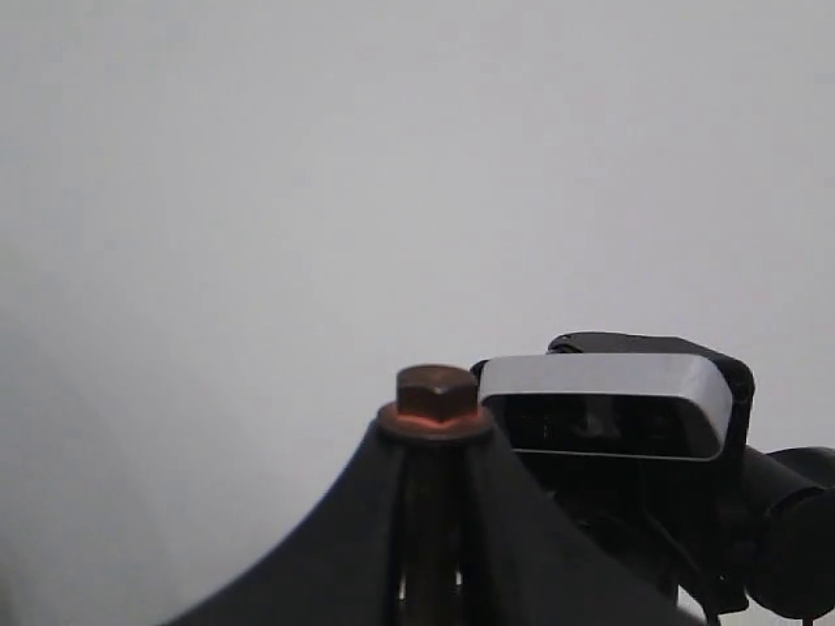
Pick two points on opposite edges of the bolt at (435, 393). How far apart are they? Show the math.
Actual size ≈ 1.3 cm
Opposite edges: (395, 393), (476, 393)
Apparent size = 476 - 395 = 81 px
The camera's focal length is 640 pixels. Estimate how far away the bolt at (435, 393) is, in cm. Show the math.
Distance from the camera = focal length × actual size / apparent size = 640 × 1.3 / 81 = 10.3 cm
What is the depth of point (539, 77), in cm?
65.1
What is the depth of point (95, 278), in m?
0.882
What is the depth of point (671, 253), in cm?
64.4
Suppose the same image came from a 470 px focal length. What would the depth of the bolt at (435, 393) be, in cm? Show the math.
Distance from the camera = focal length × actual size / apparent size = 470 × 1.3 / 81 = 7.5 cm
